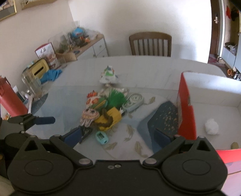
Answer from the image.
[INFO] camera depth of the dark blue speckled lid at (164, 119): 0.298 metres
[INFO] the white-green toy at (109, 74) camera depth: 0.400 metres
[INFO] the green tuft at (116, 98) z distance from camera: 0.346 metres
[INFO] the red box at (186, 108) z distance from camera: 0.210 metres
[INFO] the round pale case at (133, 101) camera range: 0.351 metres
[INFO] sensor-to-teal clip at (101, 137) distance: 0.282 metres
